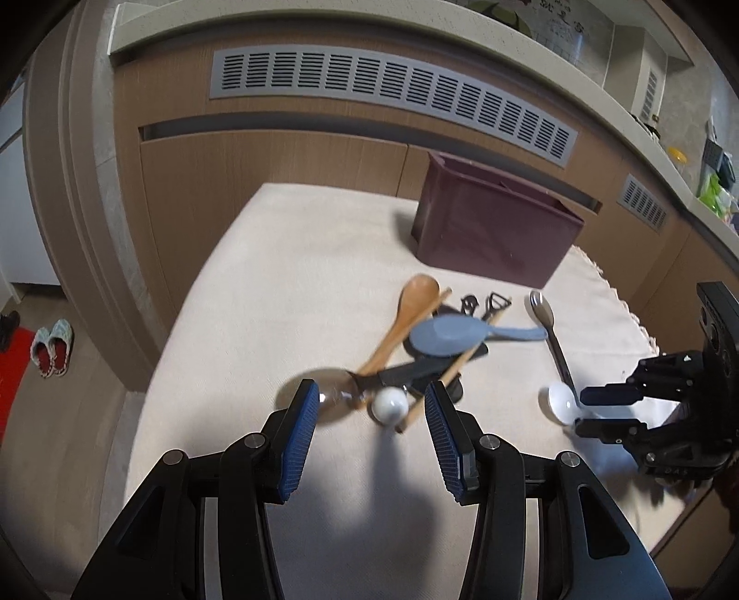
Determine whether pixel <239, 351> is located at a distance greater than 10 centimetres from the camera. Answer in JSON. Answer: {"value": true}
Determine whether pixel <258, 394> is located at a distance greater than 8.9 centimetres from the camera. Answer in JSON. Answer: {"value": true}
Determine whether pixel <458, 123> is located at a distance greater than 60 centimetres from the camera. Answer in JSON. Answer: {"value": false}
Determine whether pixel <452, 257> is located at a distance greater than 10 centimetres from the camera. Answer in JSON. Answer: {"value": true}
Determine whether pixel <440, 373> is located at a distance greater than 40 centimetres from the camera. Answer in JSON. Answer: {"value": false}
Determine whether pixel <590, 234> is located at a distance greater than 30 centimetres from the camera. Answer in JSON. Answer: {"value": true}
